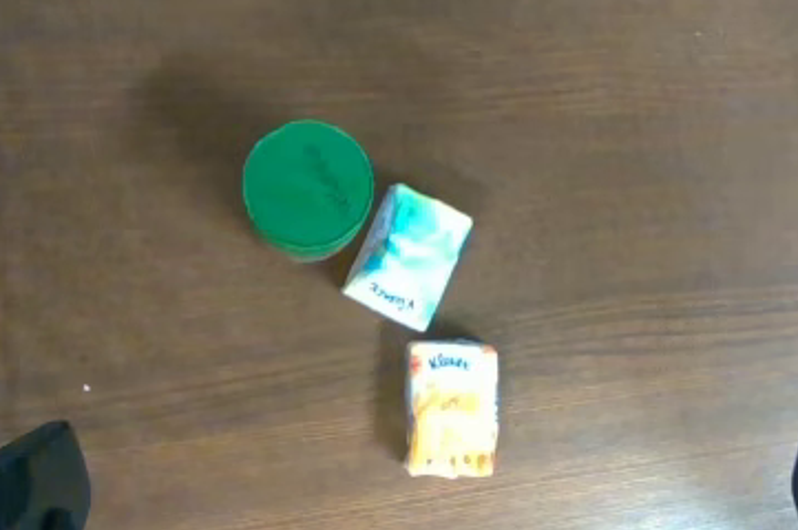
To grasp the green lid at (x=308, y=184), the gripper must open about 6.6 centimetres.
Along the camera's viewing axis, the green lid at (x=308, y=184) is 36.2 centimetres out.
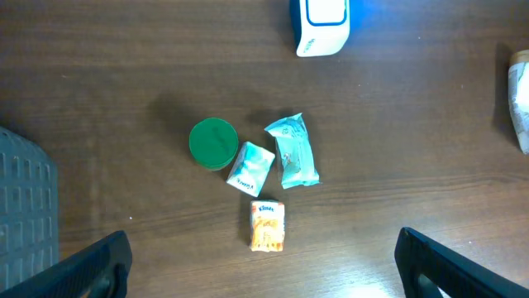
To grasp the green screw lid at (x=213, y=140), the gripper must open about 6.5 centimetres.
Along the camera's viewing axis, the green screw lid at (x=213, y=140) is 36.1 centimetres out.
